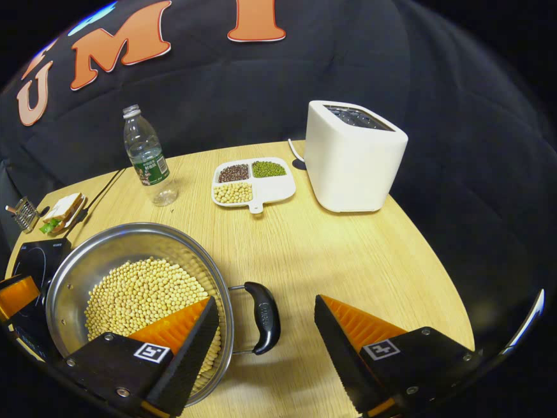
1. Is it the bottle seen at (147,157) or the pot seen at (134,247) that's farther from the camera?
the bottle
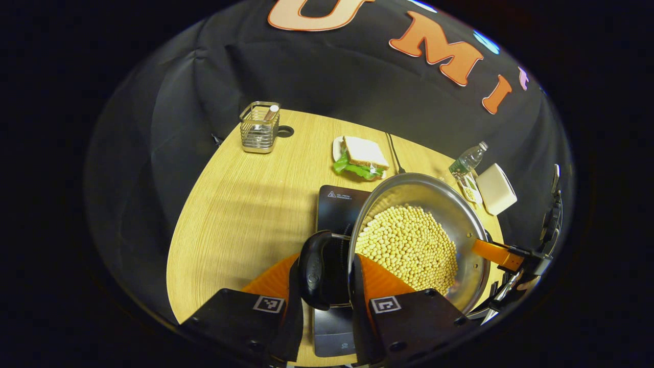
2. Is it the round stainless-steel pot seen at (454,204) or the spot at (316,135) that's farther from the camera?
the spot at (316,135)
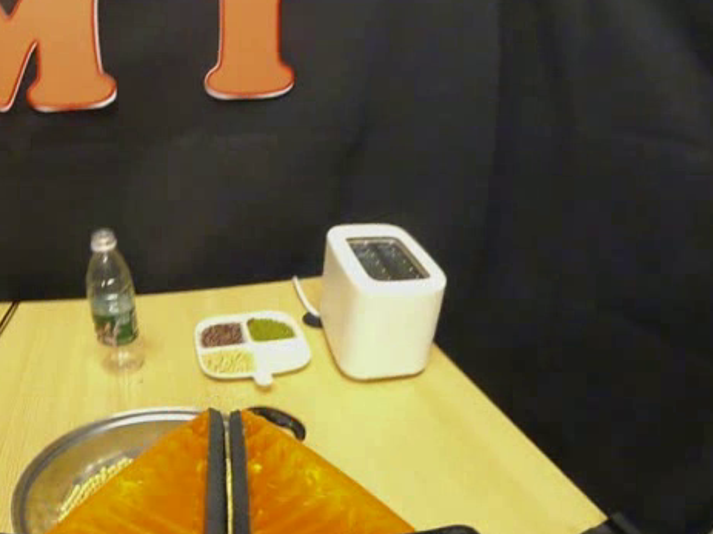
3. Is it the divided snack tray seen at (250,348) or the pot seen at (94,465) that's farther from the camera?
the divided snack tray
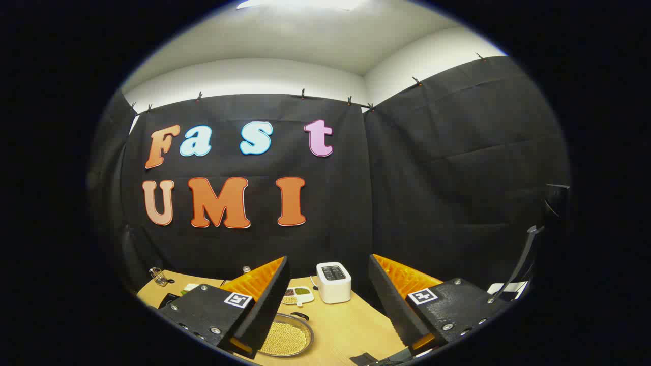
4. Is it the white toaster seen at (333,282) or the spot at (261,181) that's farther from the camera?
the spot at (261,181)
